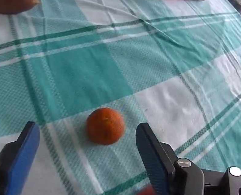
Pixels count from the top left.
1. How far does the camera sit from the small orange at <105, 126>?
About 15.0 cm from the camera.
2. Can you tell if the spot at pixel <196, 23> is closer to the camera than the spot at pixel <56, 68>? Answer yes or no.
no
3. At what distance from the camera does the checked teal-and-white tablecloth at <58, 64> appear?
Maybe 18.3 cm.
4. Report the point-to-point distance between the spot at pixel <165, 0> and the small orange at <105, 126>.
About 28.4 cm apart.
